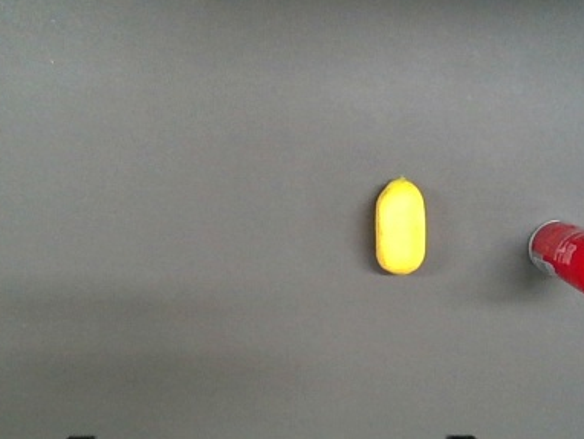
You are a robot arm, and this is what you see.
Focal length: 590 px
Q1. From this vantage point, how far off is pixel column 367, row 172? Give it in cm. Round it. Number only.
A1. 56

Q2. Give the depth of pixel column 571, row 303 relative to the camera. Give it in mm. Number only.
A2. 572

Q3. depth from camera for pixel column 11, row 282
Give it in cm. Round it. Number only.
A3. 57

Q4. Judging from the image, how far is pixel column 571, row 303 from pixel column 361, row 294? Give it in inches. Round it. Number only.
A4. 8

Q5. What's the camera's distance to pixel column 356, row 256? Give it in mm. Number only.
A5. 566

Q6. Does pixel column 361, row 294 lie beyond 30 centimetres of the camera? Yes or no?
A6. Yes.

